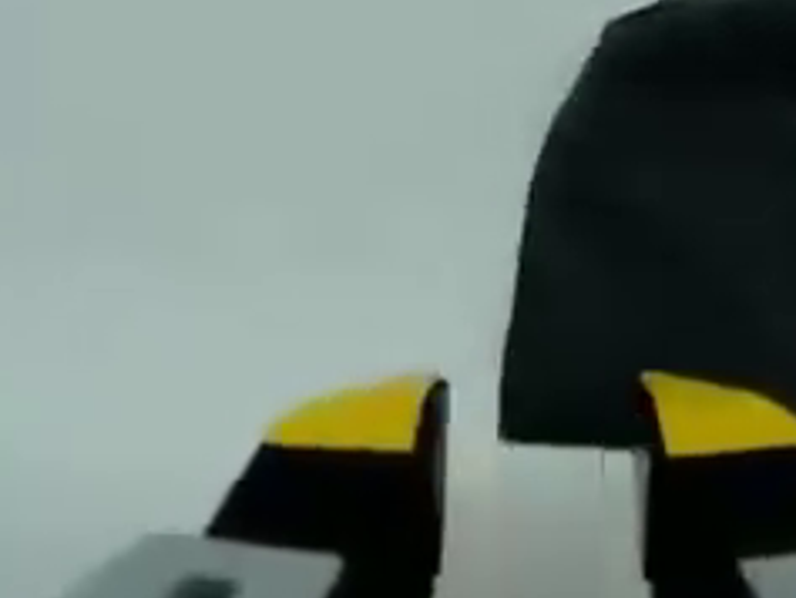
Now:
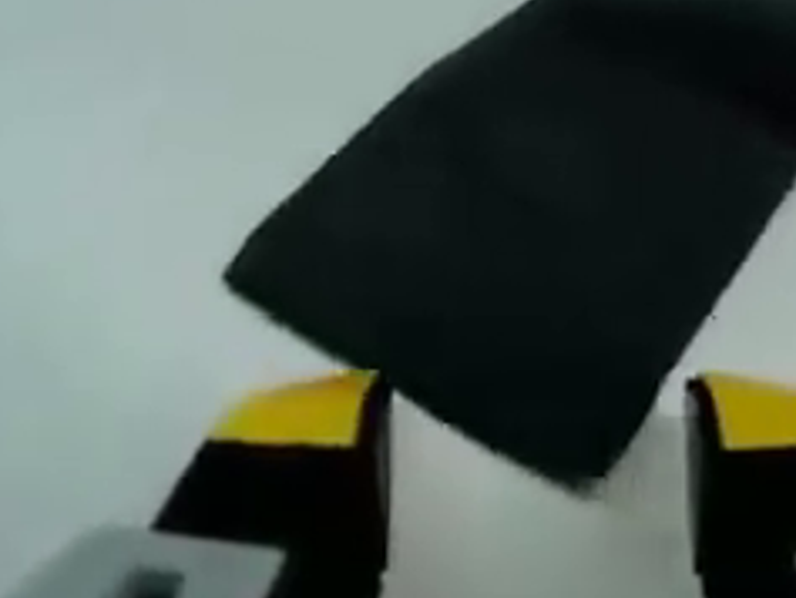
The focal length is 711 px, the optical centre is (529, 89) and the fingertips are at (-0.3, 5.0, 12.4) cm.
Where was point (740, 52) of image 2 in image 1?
[772, 44]
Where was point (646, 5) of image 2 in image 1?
[680, 36]
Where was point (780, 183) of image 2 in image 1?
out of view
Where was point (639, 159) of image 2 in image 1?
[746, 172]
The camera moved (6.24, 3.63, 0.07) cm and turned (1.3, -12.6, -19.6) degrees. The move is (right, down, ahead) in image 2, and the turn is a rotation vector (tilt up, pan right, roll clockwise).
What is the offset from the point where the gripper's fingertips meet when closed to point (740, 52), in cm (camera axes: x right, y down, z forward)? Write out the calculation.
Match in image 1: (772, 44)
Lens distortion: small
Without the rotation = (772, 44) rotated by (-1.3, 12.6, 19.6) degrees = (959, 178)
Disparity in x = 959 - 740 = 219 px
Pixels from centre = 959 - 529 = 430 px
Depth = (focal length · move right - pixels from centre · move ahead) / disparity = (711 · 6.24 - 430 · 0.07) / 219 = (4436.64 - 30.1) / 219 = 4406.54 / 219 = 20.1 cm
Right of the camera ≈ 6.2 cm
Down from the camera ≈ -1.1 cm
From the fingertips = (right, down, depth) - fingertips = (6.2, -1.1, 20.1) - (-0.3, 5.0, 12.4) = (6.5, -6.1, 7.7) cm
Would the fingertips close on that exact spot? no
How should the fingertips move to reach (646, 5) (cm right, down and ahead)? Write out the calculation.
Match in image 1: (680, 36)
Lens distortion: small
Without the rotation = (680, 36) rotated by (-1.3, 12.6, 19.6) degrees = (858, 134)
Disparity in x = 858 - 646 = 212 px
Pixels from centre = 858 - 529 = 329 px
Depth = (focal length · move right - pixels from centre · move ahead) / disparity = (711 · 6.24 - 329 · 0.07) / 212 = (4436.64 - 23.03) / 212 = 4413.61 / 212 = 20.8 cm
Right of the camera = (x - centre x) · depth / focal length = (646 - 529) · 20.8 / 711 = 3.4 cm
Down from the camera = (y - centre y) · depth / focal length = (5 - 89) · 20.8 / 711 = -2.5 cm
From the fingertips = (right, down, depth) - fingertips = (3.4, -2.5, 20.8) - (-0.3, 5.0, 12.4) = (3.7, -7.5, 8.4) cm
Would the fingertips close on that exact spot? no
